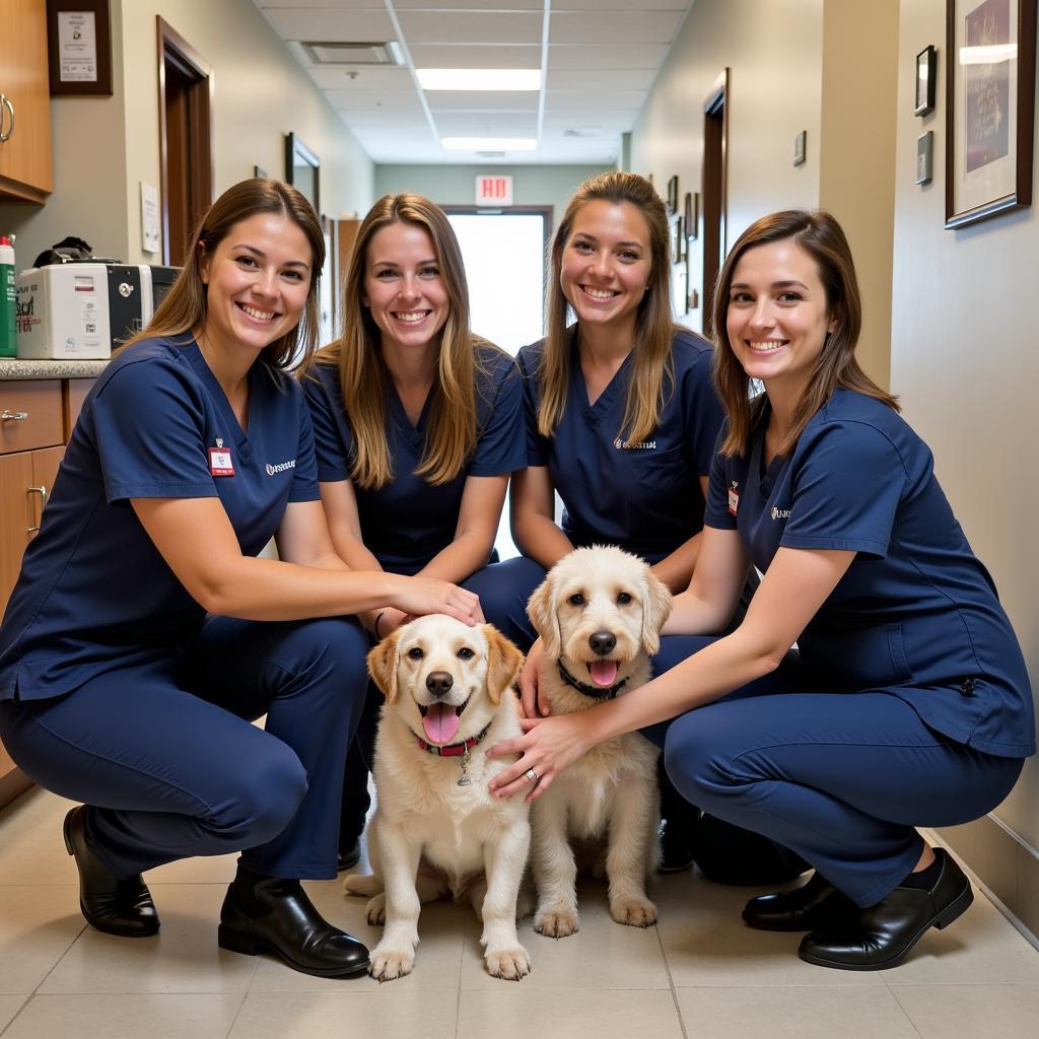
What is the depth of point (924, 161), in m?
2.463
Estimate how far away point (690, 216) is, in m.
6.562
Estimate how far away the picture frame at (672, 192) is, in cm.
747.9
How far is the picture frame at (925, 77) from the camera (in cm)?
243.8
